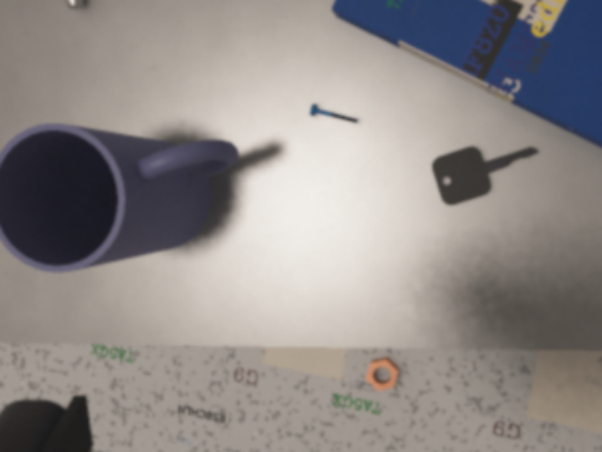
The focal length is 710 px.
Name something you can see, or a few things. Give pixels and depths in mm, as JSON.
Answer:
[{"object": "bolt", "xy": [331, 114], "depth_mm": 397}, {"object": "key", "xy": [471, 172], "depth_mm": 385}, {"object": "book", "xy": [564, 12], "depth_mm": 357}, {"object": "nut", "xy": [382, 382], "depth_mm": 400}, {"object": "mug", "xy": [77, 194], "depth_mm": 392}]

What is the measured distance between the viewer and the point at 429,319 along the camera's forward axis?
397 mm

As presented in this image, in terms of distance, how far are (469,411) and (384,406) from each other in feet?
0.157

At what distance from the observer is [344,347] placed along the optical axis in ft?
1.339

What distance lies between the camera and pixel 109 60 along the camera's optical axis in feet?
1.403

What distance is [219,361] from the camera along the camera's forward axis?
0.424 metres

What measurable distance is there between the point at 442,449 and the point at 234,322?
0.140m

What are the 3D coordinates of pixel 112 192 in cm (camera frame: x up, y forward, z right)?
(2.0, 42.7, -11.2)

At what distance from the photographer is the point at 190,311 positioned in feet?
1.396

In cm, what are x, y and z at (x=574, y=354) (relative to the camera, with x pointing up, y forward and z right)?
(-7.0, 38.2, 14.9)

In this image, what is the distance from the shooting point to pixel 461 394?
0.396 meters

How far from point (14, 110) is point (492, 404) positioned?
33.2 centimetres

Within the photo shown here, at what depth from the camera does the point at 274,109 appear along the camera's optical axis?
409 millimetres

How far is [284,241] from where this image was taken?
0.412 m
